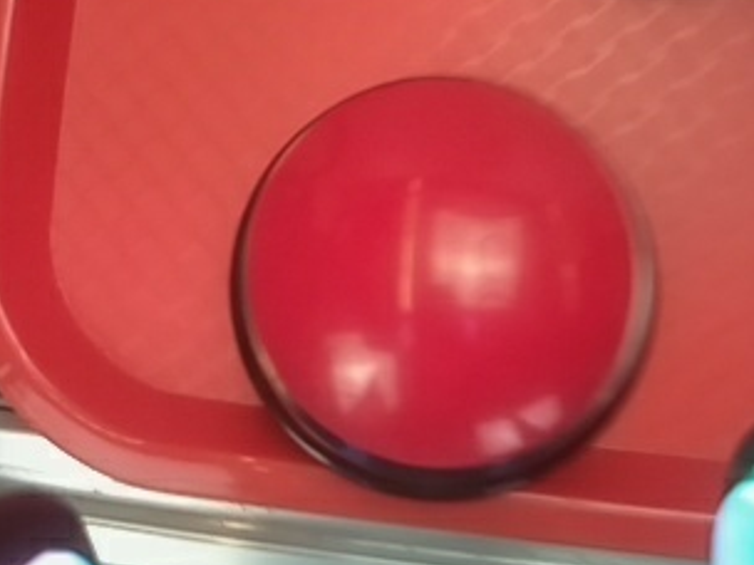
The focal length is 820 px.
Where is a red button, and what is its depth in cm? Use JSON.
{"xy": [440, 278], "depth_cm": 14.1}
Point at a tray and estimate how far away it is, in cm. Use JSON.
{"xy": [169, 18], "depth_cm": 18.2}
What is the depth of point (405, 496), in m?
0.16
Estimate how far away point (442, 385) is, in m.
0.14
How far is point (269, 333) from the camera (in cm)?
14.7
